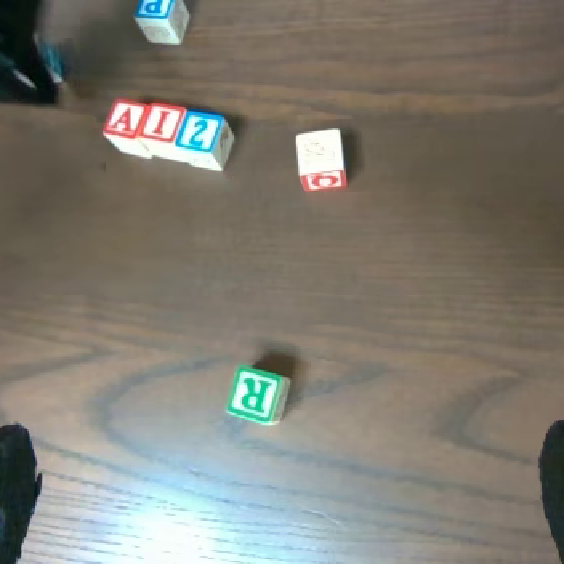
In the camera picture, the vertical way to aim at the red-edged block @ (165, 116) is up.
The lateral shift required before the jaws line up with the red-edged block @ (165, 116) is 0.08 m left.
The gap between the jaw tips and the green-edged cube is about 0.22 m.
The gripper's remaining advance to be level with the red-edged block @ (165, 116) is 0.32 m.
